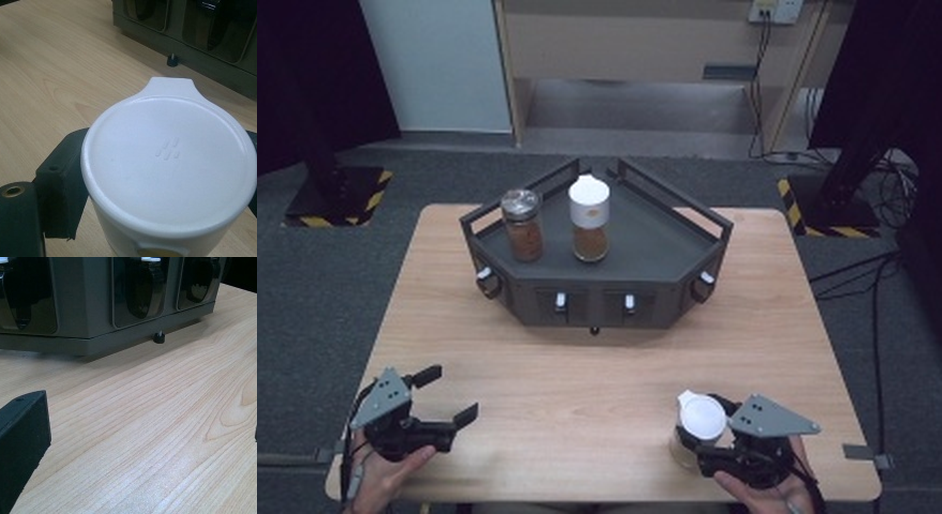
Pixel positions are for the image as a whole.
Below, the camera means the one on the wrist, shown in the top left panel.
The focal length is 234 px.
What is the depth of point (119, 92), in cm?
31.4
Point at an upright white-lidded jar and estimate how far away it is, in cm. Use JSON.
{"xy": [169, 161], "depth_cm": 7.9}
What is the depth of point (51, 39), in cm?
41.6
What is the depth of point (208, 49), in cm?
27.5
